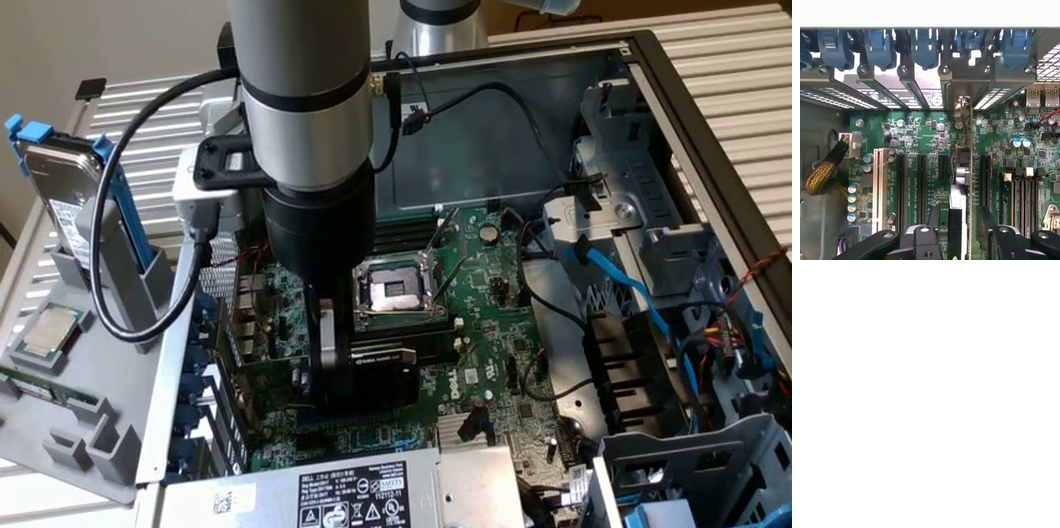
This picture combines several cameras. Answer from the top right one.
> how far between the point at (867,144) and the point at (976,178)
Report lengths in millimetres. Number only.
114
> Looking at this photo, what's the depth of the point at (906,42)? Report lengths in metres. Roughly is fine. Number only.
0.10
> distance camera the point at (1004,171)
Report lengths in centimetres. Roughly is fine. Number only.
21
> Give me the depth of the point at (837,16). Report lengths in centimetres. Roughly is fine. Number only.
7
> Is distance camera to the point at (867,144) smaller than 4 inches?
no
